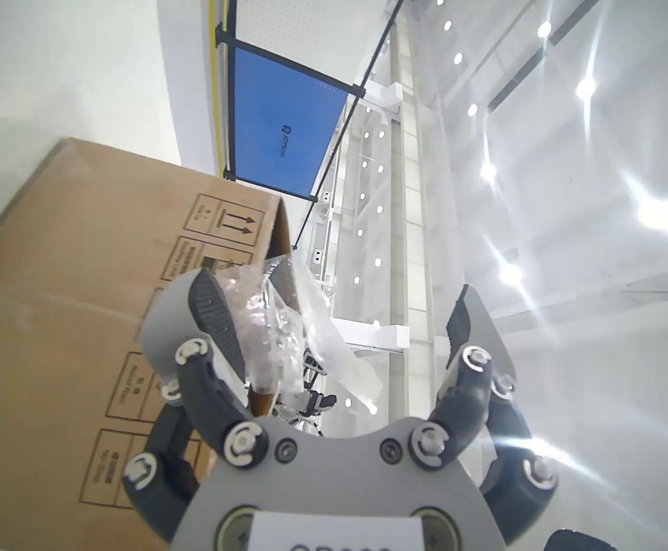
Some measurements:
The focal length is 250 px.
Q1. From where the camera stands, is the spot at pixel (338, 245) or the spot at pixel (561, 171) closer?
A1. spot at pixel (561, 171)

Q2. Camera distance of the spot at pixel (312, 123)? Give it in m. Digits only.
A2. 2.22

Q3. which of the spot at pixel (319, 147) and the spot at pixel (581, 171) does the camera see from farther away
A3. spot at pixel (581, 171)

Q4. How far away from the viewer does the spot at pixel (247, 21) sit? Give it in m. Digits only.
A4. 1.56

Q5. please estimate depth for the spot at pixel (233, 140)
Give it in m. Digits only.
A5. 2.42

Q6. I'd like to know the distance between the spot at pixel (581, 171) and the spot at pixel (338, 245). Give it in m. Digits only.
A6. 7.35

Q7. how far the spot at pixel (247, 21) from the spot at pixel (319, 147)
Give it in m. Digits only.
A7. 1.08

